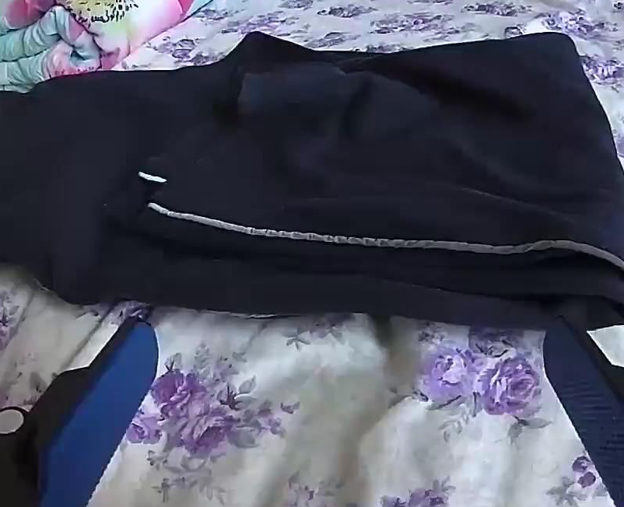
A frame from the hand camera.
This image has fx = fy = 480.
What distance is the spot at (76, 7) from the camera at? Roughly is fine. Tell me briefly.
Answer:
Measured from the camera, the spot at (76, 7) is 14in away.
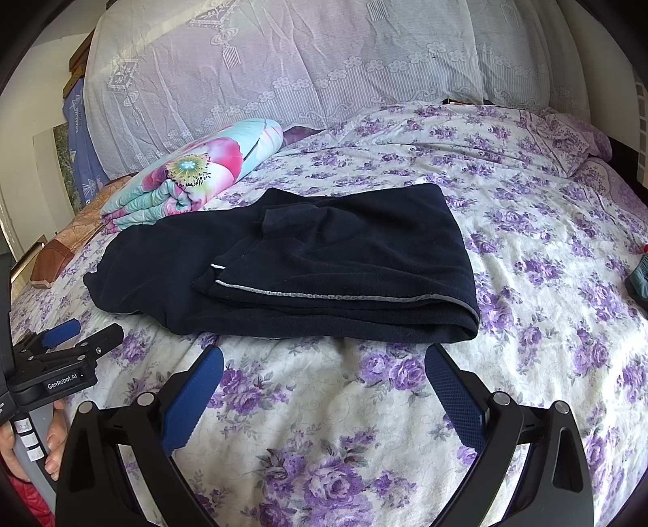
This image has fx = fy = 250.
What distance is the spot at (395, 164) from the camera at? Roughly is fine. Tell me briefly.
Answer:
Measured from the camera, the spot at (395, 164) is 18in away.
